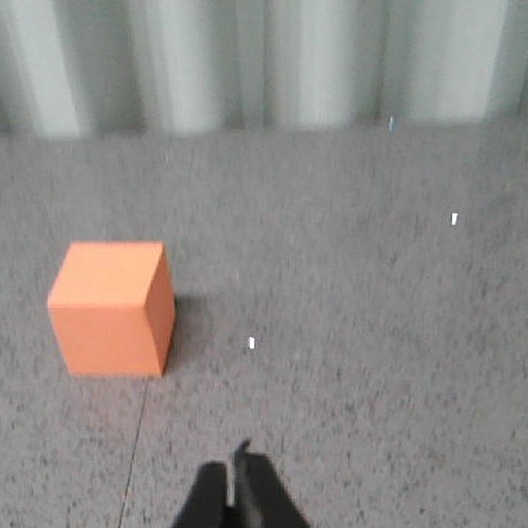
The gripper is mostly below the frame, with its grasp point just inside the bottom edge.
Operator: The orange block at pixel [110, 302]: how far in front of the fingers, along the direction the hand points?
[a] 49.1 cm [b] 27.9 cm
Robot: b
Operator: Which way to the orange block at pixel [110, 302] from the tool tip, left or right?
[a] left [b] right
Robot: a
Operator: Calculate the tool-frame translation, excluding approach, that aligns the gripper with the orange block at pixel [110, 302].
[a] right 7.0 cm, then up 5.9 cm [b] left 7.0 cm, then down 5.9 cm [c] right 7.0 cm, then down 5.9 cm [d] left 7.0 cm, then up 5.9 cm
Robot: b
